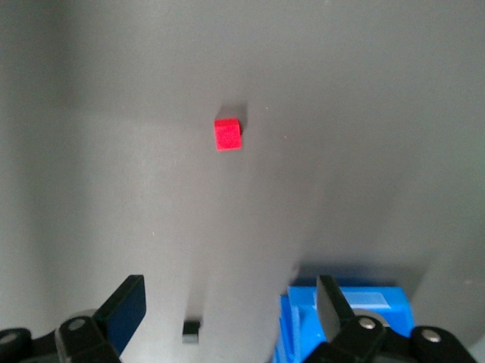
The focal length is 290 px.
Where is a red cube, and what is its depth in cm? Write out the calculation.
Location: (226, 128)
Endpoints: (226, 118), (229, 150)
Apparent size = sqrt((229 - 226)^2 + (150 - 118)^2) = 32 px
Real size ≈ 4.6 cm
Depth = focal length * real size / apparent size = 290 * 4.6 / 32 = 41.7 cm
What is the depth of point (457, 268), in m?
0.61
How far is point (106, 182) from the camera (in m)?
0.46
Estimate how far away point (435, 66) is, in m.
0.42
